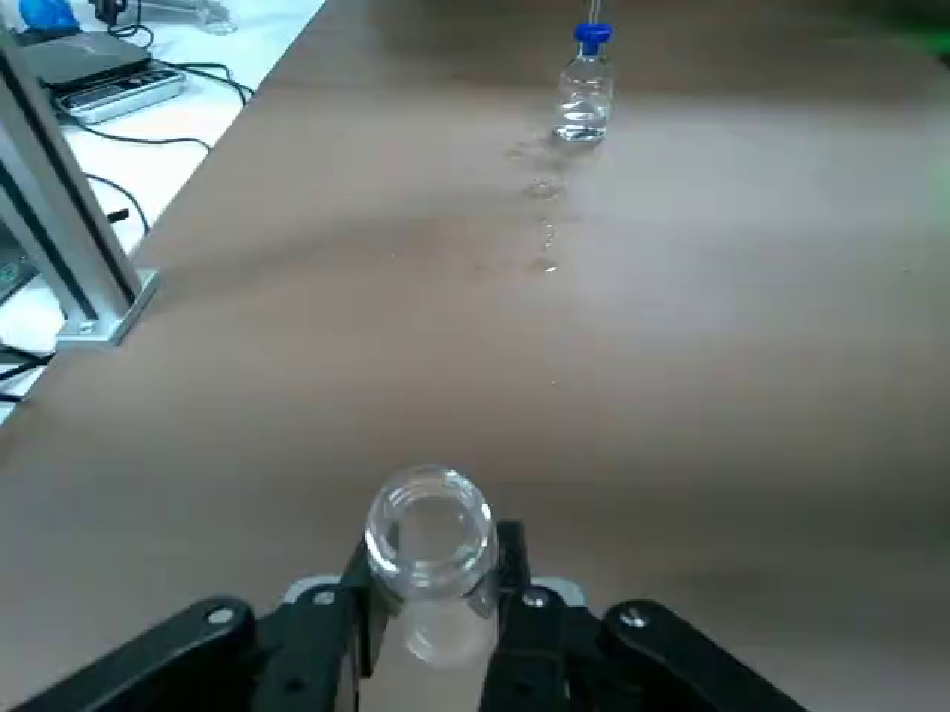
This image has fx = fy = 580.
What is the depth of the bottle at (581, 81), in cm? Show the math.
Actual size ≈ 5.8 cm
Endpoints: (560, 79), (614, 85)
Size in pixels = √((614 − 560)² + (85 − 79)²) = 54 px
Distance from the camera = focal length × actual size / size in pixels = 580 × 5.8 / 54 = 62.3 cm
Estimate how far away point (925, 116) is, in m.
0.68
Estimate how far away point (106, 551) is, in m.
0.30
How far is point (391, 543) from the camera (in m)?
0.14
